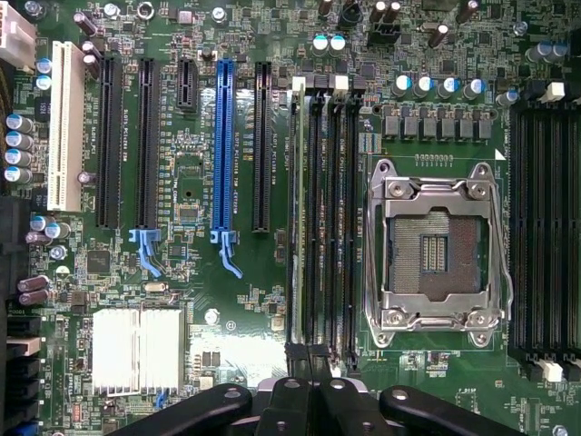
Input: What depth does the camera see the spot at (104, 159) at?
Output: 7.4 inches
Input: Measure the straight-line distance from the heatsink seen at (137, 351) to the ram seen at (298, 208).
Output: 4.4 inches
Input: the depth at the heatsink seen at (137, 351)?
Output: 7.2 inches
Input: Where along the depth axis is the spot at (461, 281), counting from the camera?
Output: 7.8 inches
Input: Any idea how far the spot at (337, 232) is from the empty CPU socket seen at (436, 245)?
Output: 2.2 inches
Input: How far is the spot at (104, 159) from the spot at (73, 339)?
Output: 3.9 inches
